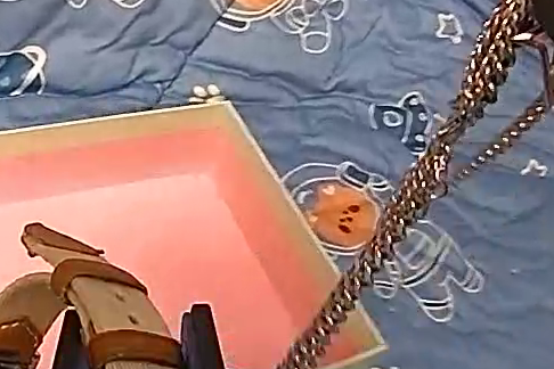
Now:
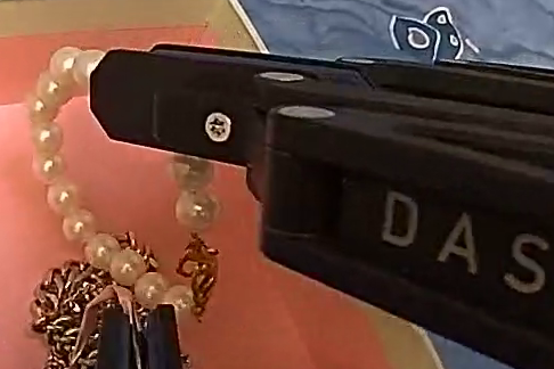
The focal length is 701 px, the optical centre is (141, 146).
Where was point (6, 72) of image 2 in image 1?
[91, 168]
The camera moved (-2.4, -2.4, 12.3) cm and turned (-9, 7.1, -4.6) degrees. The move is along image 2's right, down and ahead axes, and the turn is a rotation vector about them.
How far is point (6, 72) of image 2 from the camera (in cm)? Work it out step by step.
In image 1: (91, 168)
Lens distortion: small
Without the rotation = (91, 168) rotated by (9, -7.1, 4.6) degrees = (4, 49)
Shift in y = 49 − 72 = -23 px
Pixels from centre = 49 − 146 = -97 px
Depth = (focal length × move down − pixels from centre × move ahead) ÷ shift = (701 × (-2.4) − (-97) × 12.3) ÷ (-23) = (-1682.4 − (-1193.1)) ÷ (-23) = -489.3 ÷ (-23) = 21.3 cm
